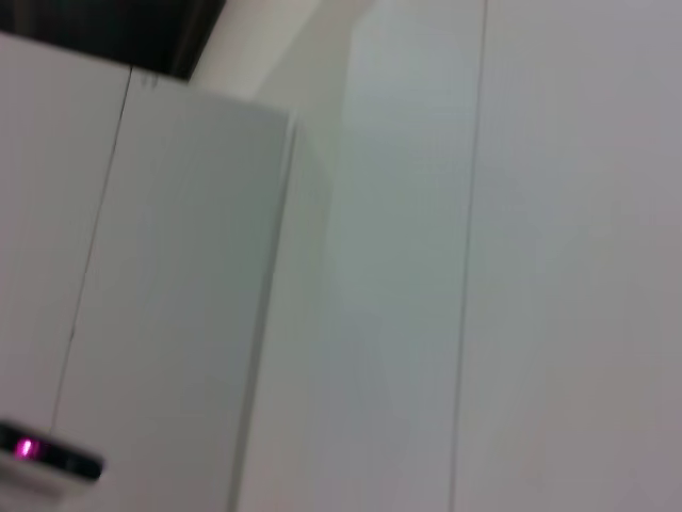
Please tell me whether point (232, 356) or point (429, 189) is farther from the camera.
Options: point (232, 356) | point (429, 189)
point (232, 356)
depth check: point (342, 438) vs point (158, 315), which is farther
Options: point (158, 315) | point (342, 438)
point (158, 315)
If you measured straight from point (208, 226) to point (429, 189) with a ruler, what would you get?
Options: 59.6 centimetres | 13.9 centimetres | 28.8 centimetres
59.6 centimetres
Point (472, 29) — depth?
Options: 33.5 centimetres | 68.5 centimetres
68.5 centimetres
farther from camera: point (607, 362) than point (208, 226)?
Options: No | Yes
No
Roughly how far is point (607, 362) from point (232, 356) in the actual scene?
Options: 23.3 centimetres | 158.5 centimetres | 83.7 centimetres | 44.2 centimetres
83.7 centimetres
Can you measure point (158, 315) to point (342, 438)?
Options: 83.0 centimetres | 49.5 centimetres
49.5 centimetres
